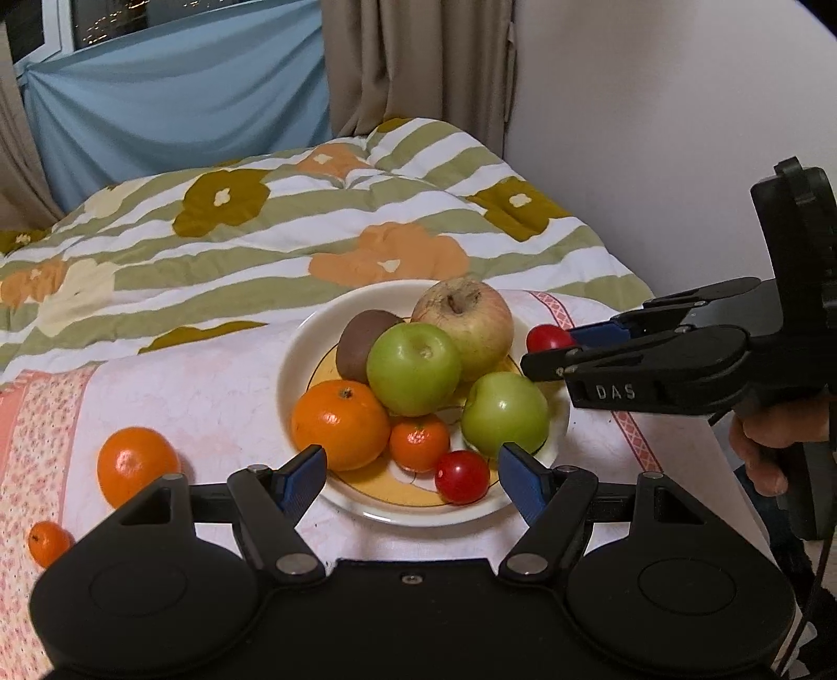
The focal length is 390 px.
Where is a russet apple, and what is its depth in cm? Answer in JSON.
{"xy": [466, 319], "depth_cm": 24.8}
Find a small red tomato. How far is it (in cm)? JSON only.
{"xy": [463, 477], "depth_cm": 21.4}
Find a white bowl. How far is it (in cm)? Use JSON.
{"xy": [298, 361], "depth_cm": 27.7}
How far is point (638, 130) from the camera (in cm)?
70.7
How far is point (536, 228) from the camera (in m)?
0.759
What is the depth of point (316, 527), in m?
0.222
